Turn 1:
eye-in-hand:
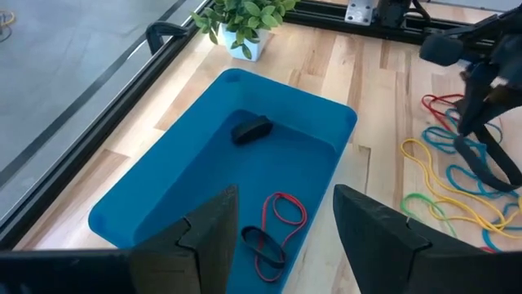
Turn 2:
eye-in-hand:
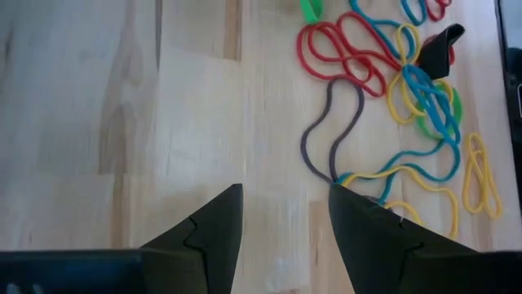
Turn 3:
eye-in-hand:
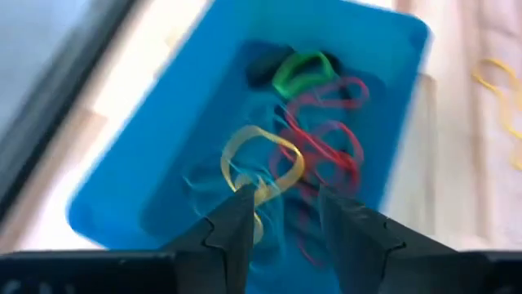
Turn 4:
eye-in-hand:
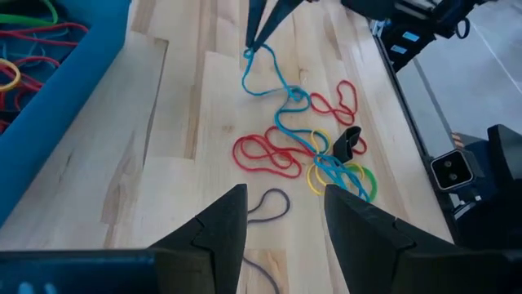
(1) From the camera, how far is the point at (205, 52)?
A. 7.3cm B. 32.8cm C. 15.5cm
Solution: B.
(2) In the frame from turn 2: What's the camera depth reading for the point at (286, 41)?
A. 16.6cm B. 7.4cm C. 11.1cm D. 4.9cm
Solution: A.
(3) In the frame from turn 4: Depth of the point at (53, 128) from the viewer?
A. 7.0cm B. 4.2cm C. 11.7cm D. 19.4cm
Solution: D.
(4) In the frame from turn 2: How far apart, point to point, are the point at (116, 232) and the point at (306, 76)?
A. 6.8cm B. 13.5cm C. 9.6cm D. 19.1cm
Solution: B.
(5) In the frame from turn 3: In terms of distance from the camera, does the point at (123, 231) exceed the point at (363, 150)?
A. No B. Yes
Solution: A.
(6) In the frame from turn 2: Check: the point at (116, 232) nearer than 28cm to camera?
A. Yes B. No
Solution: A.
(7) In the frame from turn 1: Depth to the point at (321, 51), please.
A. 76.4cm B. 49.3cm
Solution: B.
